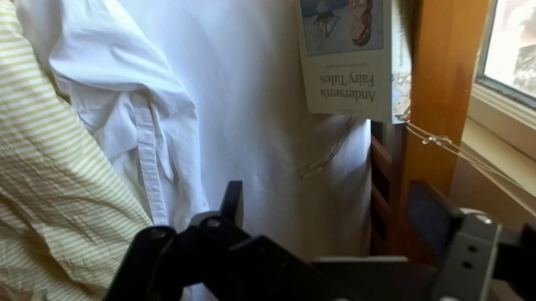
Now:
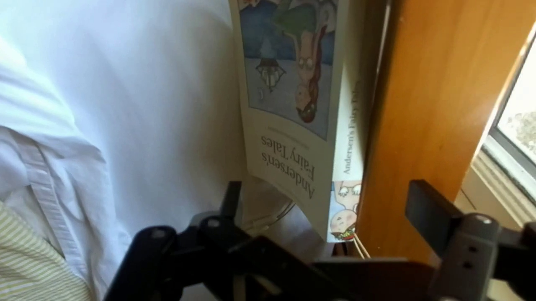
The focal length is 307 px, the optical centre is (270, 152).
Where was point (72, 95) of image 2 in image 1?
[177, 62]
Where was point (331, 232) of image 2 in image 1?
[394, 115]
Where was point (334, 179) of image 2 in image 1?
[393, 72]
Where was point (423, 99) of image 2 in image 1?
[445, 2]
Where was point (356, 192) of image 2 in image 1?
[408, 81]
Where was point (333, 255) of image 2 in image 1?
[372, 198]
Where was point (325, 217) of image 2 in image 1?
[388, 106]
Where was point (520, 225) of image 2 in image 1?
[520, 123]
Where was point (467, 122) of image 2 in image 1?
[474, 16]
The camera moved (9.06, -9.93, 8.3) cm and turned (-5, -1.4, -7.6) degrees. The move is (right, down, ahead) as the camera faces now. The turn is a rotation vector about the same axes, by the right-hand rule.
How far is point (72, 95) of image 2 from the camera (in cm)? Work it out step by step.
In image 1: (177, 62)
Lens distortion: small
Without the rotation = (177, 62) rotated by (5, 1.4, 7.6) degrees = (197, 21)
Parallax in x = 197 - 72 = 125 px
Pixels from centre = 197 - 270 = -73 px
Depth = (focal length · move right - pixels from centre · move ahead) / parallax = (307 · 9.06 - (-73) · 8.3) / 125 = (2781.42 - (-605.9)) / 125 = 3387.32 / 125 = 27.1 cm
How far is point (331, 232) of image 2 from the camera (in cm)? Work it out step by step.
In image 1: (394, 115)
Lens distortion: small
Without the rotation = (394, 115) rotated by (5, 1.4, 7.6) degrees = (410, 105)
Parallax in y = 105 - 232 = -127 px
Pixels from centre = 105 - 152 = -47 px
Depth = (focal length · move down - pixels from centre · move ahead) / parallax = (307 · (-9.93) - (-47) · 8.3) / (-127) = (-3048.51 - (-390.1)) / (-127) = -2658.41 / (-127) = 20.9 cm
